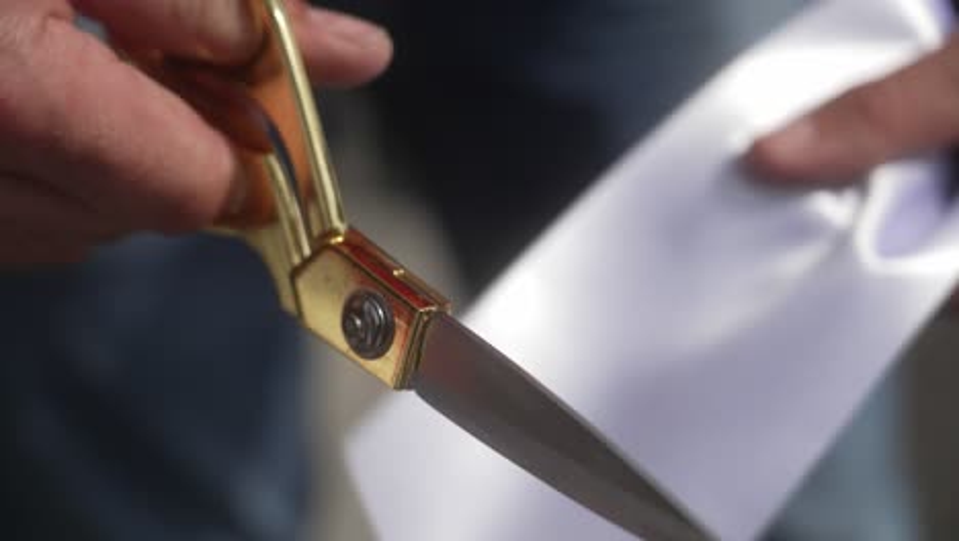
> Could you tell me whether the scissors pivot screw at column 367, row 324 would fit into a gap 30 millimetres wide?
yes
